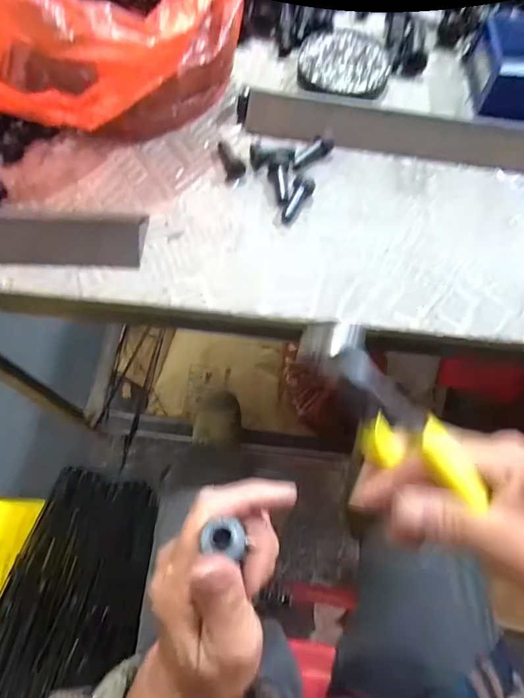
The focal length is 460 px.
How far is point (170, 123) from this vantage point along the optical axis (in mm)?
398

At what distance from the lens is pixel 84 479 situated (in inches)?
41.19

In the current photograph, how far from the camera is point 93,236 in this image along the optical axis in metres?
0.332

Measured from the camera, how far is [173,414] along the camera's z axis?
3.326ft

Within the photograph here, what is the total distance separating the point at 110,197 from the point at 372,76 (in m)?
0.267

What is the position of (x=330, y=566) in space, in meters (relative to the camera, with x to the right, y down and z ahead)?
(0.147, 0.469, 0.993)

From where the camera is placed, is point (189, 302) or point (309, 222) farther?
point (309, 222)

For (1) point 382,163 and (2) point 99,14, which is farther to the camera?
(1) point 382,163

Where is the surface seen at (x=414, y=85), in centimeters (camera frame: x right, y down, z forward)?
(14.7, -25.4, 44.3)

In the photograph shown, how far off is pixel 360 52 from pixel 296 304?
27.7 centimetres

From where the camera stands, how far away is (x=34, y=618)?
0.927 meters

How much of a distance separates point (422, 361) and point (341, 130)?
79.4 cm

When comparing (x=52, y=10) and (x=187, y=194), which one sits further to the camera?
(x=187, y=194)

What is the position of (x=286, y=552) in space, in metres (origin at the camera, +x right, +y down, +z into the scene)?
(0.055, 0.454, 1.026)

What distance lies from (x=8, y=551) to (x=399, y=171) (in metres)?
1.052

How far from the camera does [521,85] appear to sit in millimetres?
468

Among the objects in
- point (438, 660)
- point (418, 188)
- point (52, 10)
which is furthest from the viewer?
point (438, 660)

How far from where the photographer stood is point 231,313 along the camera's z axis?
0.337 metres

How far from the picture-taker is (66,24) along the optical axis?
0.942 feet

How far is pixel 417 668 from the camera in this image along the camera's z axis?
0.451 m

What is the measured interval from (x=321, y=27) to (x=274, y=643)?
61.6cm

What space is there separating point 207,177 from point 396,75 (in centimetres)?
22.3

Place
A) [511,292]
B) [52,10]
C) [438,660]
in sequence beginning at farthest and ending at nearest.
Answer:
[438,660], [511,292], [52,10]
